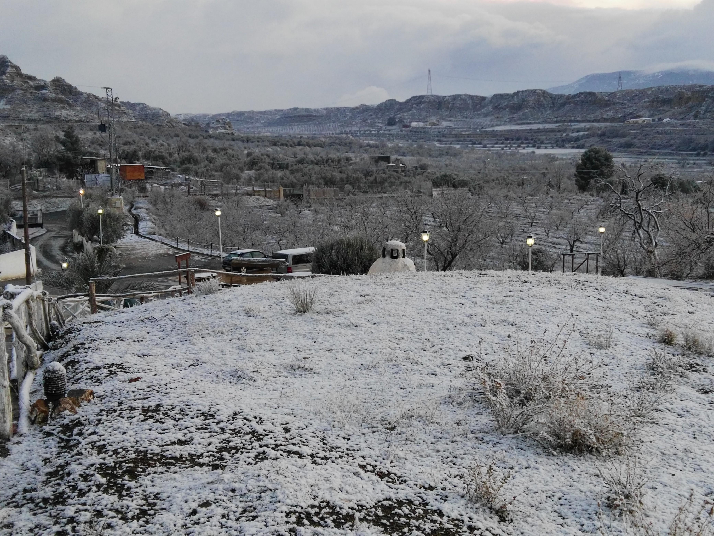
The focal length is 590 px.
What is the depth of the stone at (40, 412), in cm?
599.2
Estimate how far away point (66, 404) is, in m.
6.086
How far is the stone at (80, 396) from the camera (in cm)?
628.1
